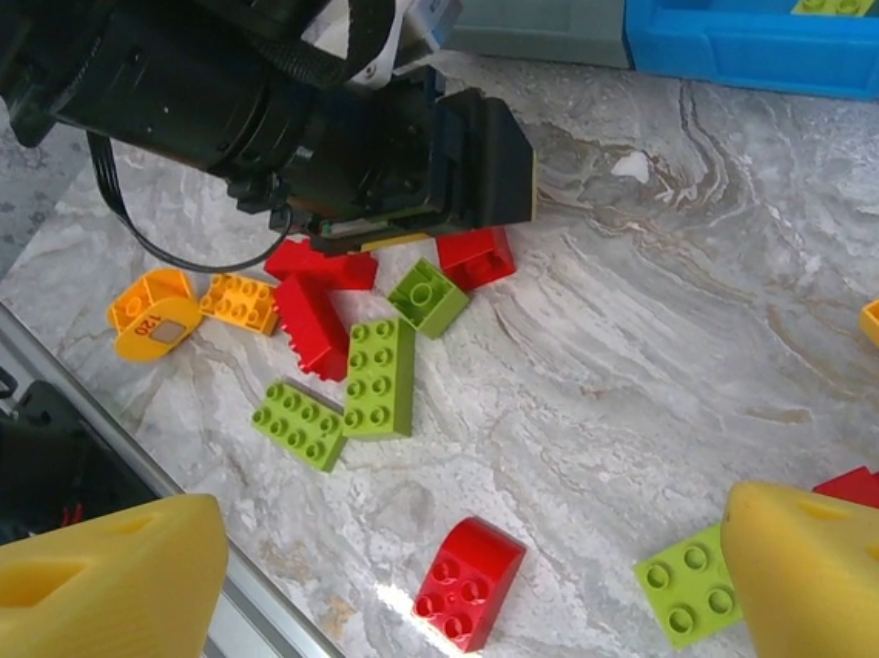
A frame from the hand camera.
<question>If I nudge the gripper to the left, will it move away from the short lime brick near (x=298, y=424)?</question>
<answer>no</answer>
<question>In the frame, is the long lime brick near (x=377, y=376) right or left of the jaws?</question>
<answer>left</answer>
